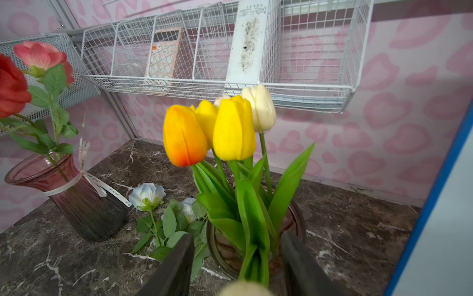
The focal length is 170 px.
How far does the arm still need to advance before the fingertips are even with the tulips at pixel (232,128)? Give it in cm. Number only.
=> 4.1
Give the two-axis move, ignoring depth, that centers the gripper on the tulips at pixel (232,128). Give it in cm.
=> 0.2 left, 5.0 up
